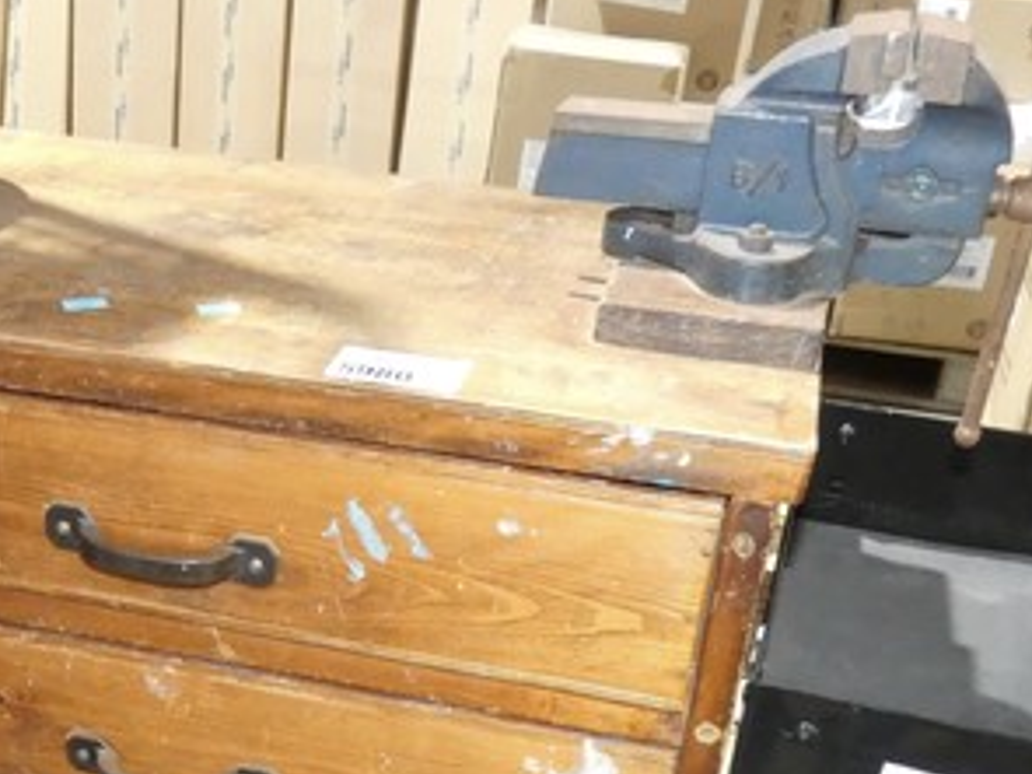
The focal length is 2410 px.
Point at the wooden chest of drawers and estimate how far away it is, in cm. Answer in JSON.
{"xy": [229, 761], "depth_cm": 145.4}
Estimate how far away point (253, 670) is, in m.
1.42
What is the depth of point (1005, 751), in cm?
133.0
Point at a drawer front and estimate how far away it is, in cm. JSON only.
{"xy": [208, 499], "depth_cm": 136.1}
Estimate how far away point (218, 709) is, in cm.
143.5
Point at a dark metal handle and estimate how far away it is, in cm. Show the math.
Position in the image: (159, 569)
Endpoints: (47, 534), (274, 576)
Size in the image = sqrt((274 - 47)^2 + (576 - 534)^2) = 231 px
Real size: about 13.1 cm
Distance = focal length * real size / size in the image = 2410 * 13.1 / 231 = 136.7 cm
